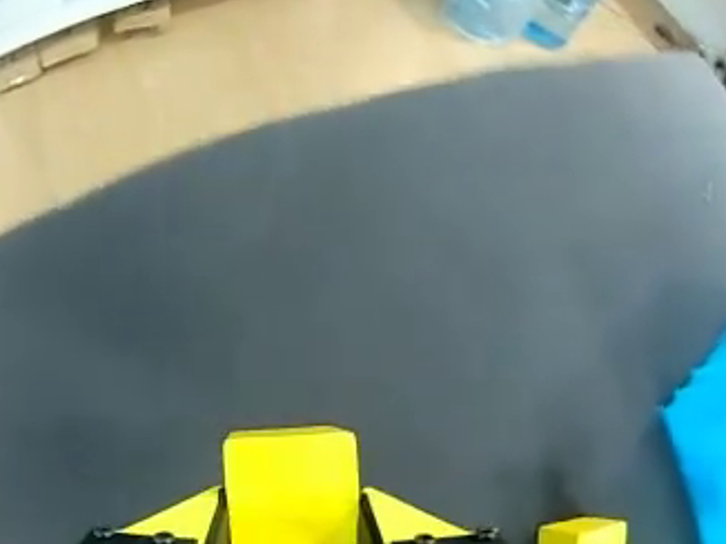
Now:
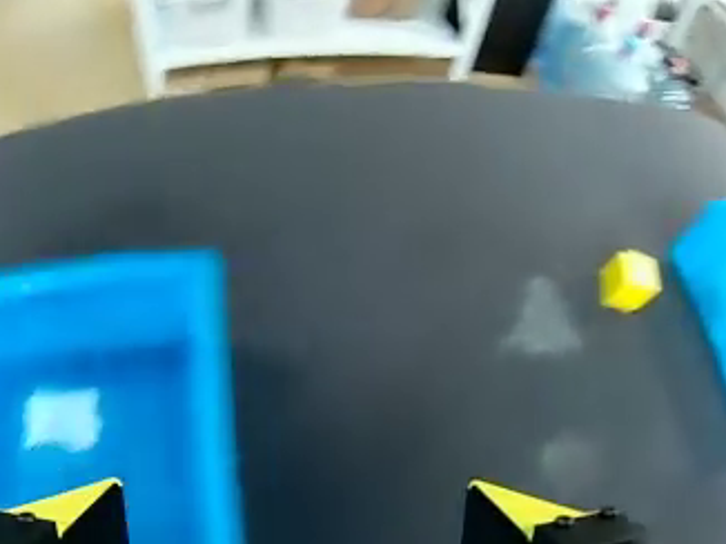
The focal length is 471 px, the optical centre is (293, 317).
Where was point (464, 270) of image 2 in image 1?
out of view
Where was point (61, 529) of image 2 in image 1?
on the gripper
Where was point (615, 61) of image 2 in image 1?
out of view
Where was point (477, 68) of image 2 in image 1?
out of view
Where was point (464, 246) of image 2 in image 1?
out of view
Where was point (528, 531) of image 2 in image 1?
on the gripper
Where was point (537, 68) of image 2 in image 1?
out of view
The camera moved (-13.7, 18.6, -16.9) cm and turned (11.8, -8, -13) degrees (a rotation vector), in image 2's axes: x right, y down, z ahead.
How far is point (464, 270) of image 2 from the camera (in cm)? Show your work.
Same point in image 1: out of view, so can't triangulate
Estimated depth ≈ 29.8 cm
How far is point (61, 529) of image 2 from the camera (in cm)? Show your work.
Same point in image 1: it moves with the camera, so can't triangulate
Estimated depth ≈ 7.6 cm
